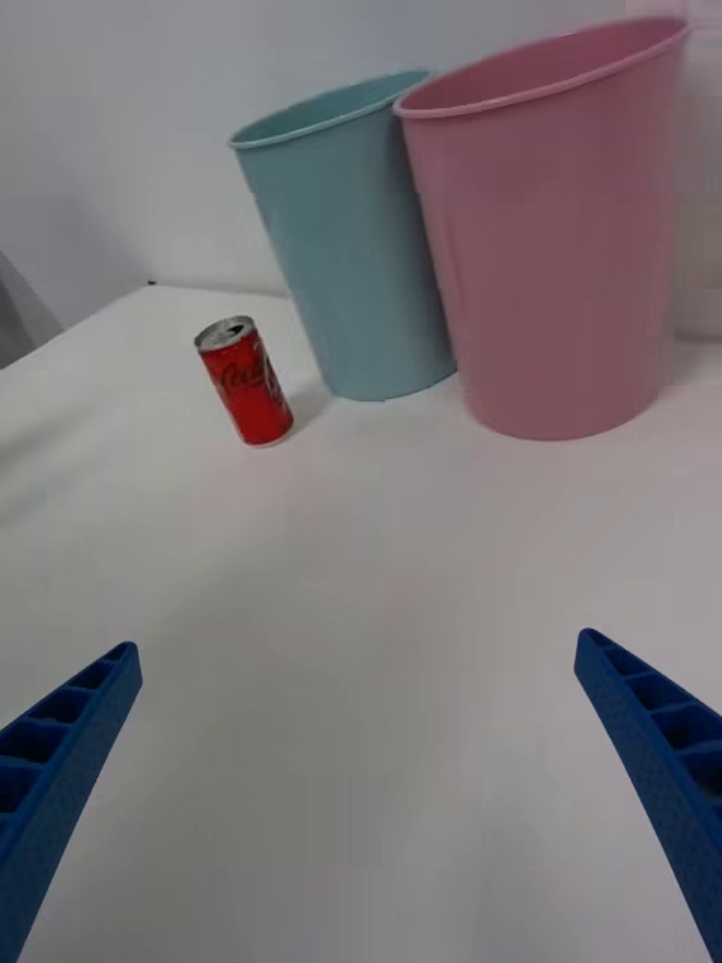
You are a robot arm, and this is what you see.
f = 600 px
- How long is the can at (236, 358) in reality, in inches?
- About 4.3 inches, I think.
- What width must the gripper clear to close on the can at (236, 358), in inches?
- Close to 1.9 inches.
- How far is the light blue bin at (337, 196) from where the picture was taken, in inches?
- Close to 16.3 inches.
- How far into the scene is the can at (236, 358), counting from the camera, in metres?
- Roughly 0.469 metres.
